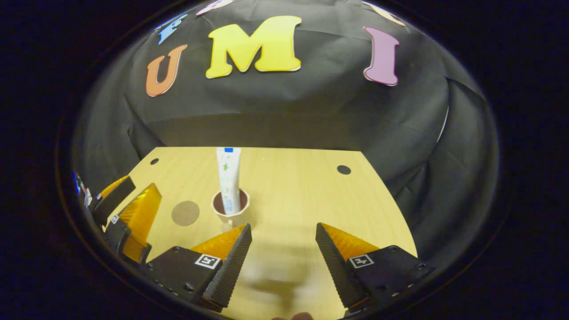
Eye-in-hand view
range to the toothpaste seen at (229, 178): 24 centimetres
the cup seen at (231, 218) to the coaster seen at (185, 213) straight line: 21 centimetres
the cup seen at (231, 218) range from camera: 22 centimetres
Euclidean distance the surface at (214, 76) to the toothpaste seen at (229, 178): 46 centimetres
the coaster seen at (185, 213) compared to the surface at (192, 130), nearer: the coaster seen at (185, 213)
